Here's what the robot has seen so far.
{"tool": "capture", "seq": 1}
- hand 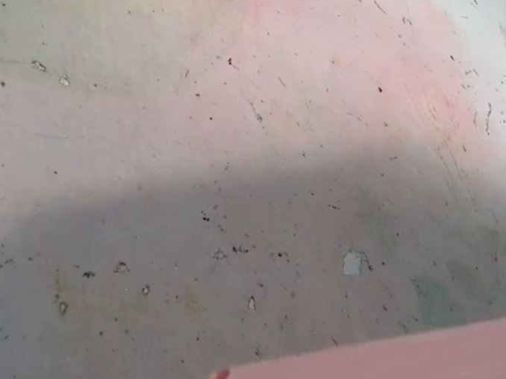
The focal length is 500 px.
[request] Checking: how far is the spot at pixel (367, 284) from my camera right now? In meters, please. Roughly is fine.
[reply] around 0.23 metres
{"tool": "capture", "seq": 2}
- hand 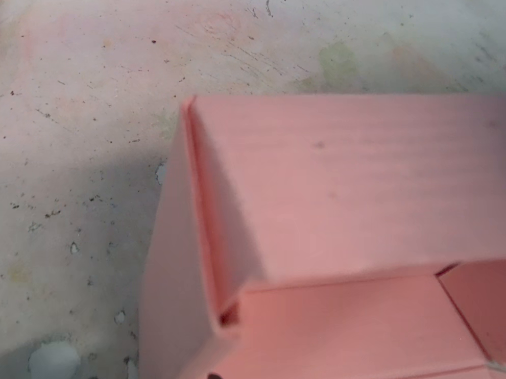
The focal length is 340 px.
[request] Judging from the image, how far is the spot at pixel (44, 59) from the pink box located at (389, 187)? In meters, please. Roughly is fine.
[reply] around 0.21 metres
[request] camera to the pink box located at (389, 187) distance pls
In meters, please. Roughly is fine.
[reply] around 0.06 metres
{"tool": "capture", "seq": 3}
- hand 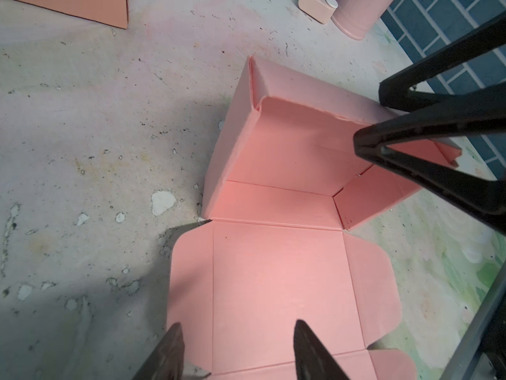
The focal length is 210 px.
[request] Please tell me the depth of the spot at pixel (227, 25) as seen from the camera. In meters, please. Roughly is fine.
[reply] around 0.30 metres
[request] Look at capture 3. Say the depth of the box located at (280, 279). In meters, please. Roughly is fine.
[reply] around 0.18 metres
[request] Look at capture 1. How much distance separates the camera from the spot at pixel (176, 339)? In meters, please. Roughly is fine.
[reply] around 0.17 metres
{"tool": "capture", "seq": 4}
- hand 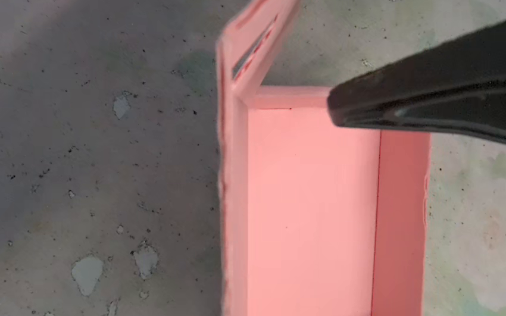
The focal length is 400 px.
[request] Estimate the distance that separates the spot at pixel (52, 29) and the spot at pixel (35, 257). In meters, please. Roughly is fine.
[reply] around 0.14 metres
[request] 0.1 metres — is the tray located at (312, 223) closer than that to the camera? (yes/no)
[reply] no
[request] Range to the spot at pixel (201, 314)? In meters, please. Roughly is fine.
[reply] around 0.25 metres
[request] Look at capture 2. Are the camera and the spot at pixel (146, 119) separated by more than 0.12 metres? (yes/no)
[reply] yes
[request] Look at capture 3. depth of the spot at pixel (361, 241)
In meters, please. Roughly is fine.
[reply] around 0.23 metres
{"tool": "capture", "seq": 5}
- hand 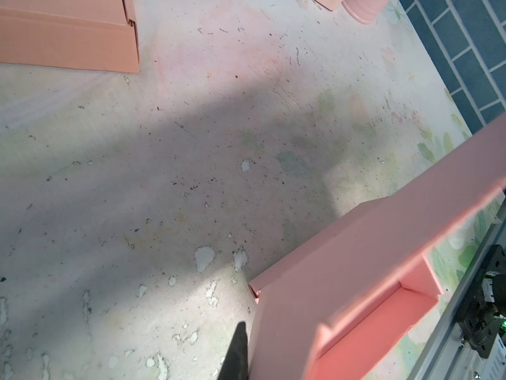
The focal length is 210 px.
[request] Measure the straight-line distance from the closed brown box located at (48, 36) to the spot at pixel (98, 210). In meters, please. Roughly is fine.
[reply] around 0.13 metres
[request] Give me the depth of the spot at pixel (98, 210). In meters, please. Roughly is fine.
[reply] around 0.18 metres
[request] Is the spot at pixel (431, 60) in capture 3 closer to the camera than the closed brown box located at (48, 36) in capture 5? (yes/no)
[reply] yes
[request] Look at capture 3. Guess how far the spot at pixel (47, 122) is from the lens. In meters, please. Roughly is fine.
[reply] around 0.16 metres
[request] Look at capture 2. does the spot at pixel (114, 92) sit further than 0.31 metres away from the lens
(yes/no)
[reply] no
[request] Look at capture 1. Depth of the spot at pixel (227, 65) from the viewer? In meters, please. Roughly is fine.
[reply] around 0.23 metres
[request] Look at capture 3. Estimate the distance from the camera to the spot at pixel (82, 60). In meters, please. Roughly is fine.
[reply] around 0.19 metres
